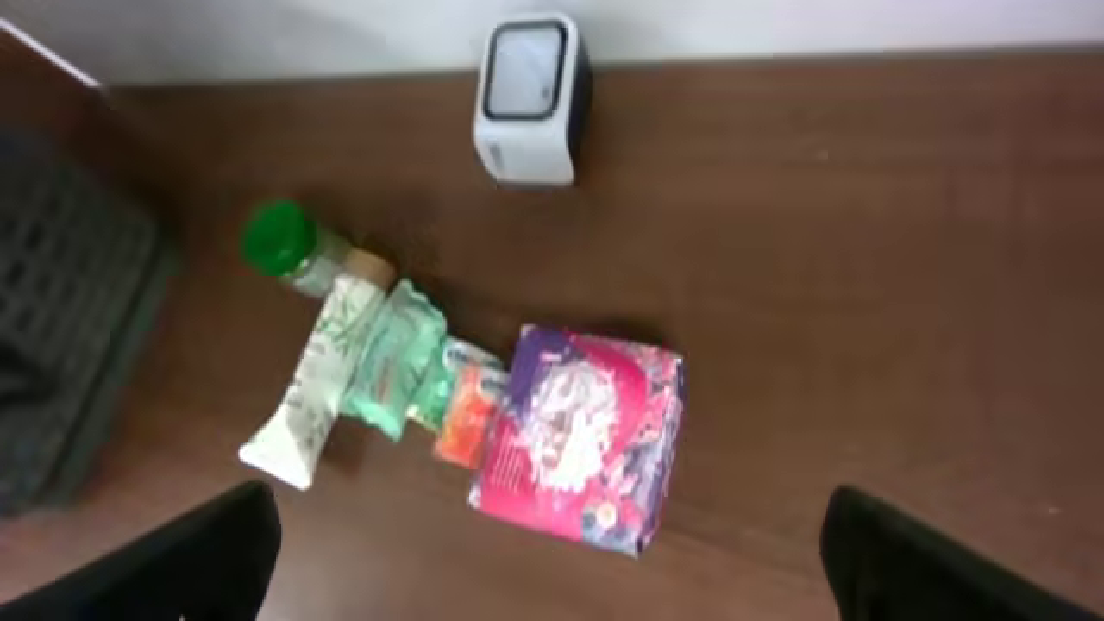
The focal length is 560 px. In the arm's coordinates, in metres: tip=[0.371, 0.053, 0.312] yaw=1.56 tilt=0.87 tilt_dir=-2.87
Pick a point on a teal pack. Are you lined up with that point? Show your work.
Teal pack: pixel (407, 330)
Going straight down, the gripper lands at: (696, 537)
Offset right in the picture ≈ -0.214 m
Offset up in the picture ≈ 0.158 m
Picture right, in the arm's axes = (cos(yaw), sin(yaw)) = (cos(1.56), sin(1.56)) = (0.011, 1.000)
Picture up, in the arm's axes = (-sin(yaw), cos(yaw)) = (-1.000, 0.011)
Move = offset right × picture right + offset up × picture up = -0.214 × (0.011, 1.000) + 0.158 × (-1.000, 0.011) = (-0.160, -0.212) m
New position = tip + move = (0.371, 0.053) + (-0.160, -0.212) = (0.211, -0.159) m
Length of the move = √((-0.160)² + (-0.212)²) = 0.266 m
Lined up (within 0.02 m)? 0.266 ≥ 0.02, so no
